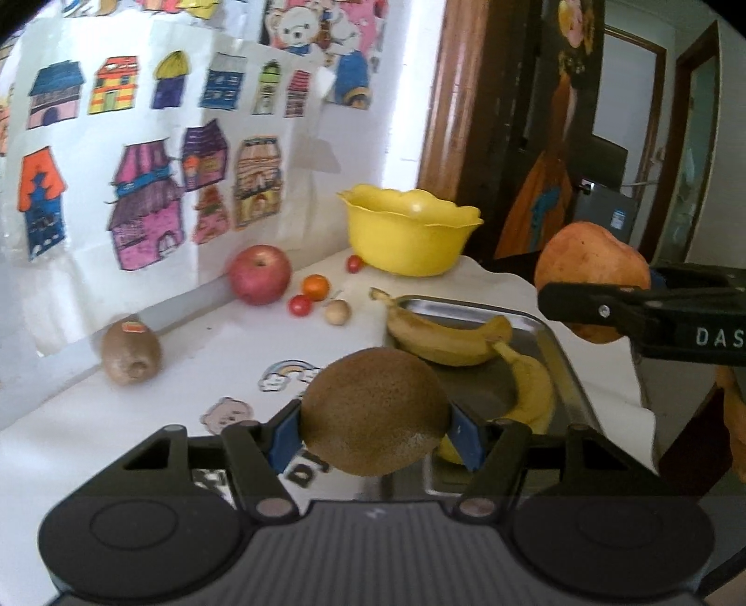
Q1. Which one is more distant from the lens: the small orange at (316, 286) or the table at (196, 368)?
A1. Probably the small orange.

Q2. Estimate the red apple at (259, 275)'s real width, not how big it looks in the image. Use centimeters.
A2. 6.9 centimeters or so.

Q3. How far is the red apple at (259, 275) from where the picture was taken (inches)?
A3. Approximately 13.4 inches.

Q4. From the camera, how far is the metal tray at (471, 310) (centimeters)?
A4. Roughly 40.3 centimeters.

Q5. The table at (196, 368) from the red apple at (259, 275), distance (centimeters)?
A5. Approximately 12.0 centimeters.

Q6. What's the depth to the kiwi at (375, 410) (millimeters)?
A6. That's 126 millimeters.

